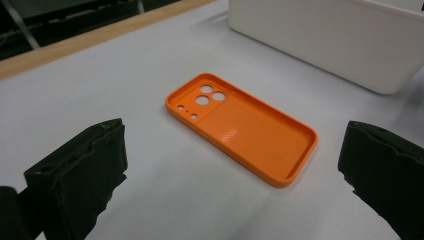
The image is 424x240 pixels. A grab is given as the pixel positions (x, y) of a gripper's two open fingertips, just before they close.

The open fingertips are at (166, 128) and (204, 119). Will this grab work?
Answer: Yes

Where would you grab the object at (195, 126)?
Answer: [[191, 145], [201, 117]]

